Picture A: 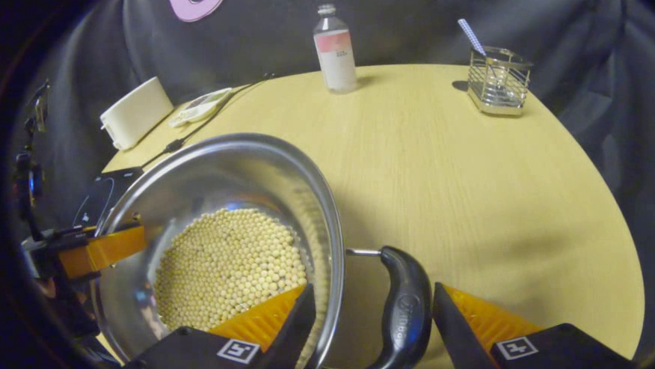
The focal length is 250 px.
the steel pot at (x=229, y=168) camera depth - 22.4 centimeters.
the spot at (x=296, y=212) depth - 19.5 centimeters.
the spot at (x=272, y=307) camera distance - 11.4 centimeters.
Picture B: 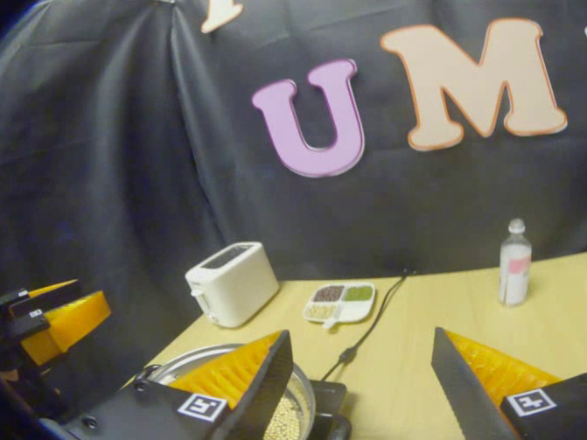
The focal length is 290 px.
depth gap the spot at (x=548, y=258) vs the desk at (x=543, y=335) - 18.6 centimeters.
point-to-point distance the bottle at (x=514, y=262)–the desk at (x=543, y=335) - 16.7 centimeters.
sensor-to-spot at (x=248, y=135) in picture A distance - 20.6 centimeters.
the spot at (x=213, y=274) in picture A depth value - 20.0 centimeters.
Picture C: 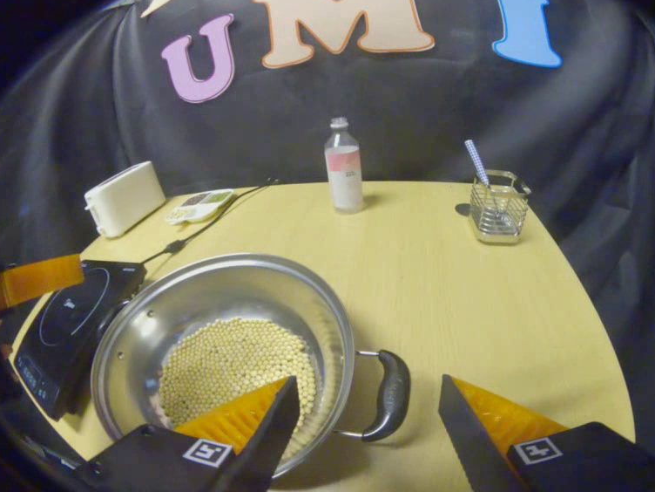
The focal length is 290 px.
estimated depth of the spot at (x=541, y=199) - 55.2 centimeters.
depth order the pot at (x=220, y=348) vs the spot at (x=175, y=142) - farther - The spot at (x=175, y=142).
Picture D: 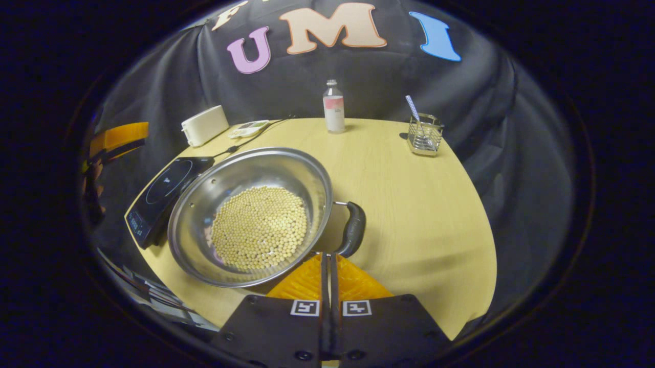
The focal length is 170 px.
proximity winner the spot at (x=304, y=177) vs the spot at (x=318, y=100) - The spot at (x=304, y=177).
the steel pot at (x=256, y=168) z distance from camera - 30.2 centimeters.
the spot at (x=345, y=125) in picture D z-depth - 55.9 centimeters.
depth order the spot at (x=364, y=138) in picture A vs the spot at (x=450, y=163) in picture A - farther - The spot at (x=364, y=138) in picture A.
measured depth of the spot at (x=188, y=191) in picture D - 22.4 centimeters.
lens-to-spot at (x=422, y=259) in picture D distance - 18.9 centimeters.
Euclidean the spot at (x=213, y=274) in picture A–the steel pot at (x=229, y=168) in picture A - 11.7 centimeters.
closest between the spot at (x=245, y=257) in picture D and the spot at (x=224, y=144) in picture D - The spot at (x=245, y=257) in picture D.
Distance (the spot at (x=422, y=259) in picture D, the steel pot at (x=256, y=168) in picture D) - 34.0 centimeters.
